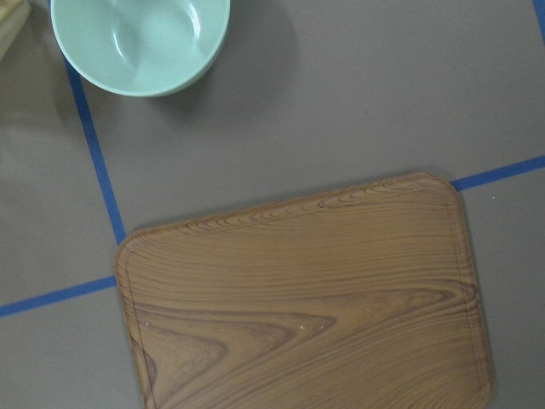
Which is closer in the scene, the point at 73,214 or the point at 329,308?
the point at 329,308

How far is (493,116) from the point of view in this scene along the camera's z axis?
1.103 feet

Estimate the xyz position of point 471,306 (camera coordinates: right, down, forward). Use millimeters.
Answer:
(167, 84, 334)

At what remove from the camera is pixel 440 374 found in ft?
1.107

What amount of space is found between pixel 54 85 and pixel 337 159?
0.264 m

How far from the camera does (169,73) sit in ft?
1.124

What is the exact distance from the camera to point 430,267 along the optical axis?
33.2cm

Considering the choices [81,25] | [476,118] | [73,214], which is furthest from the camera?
[73,214]

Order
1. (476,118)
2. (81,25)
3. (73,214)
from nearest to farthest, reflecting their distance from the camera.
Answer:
(81,25) < (476,118) < (73,214)

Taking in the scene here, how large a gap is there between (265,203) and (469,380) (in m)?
0.232

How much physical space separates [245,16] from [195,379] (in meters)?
0.323

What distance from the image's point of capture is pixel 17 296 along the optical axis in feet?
1.203

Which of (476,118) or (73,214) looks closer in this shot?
(476,118)

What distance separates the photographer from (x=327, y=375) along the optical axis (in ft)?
1.122

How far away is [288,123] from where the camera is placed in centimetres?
34.8

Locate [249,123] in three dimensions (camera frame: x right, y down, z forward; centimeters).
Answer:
(-2.0, -7.3, 35.0)

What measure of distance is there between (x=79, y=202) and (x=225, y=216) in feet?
0.446

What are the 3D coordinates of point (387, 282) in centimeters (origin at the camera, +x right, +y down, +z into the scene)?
(9.6, 6.4, 33.4)

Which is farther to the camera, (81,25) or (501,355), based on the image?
(501,355)

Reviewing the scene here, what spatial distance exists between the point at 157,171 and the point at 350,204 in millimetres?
172

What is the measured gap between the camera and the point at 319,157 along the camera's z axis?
0.346 meters

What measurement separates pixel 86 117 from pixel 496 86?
35.9 centimetres

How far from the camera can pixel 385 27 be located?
34.1cm
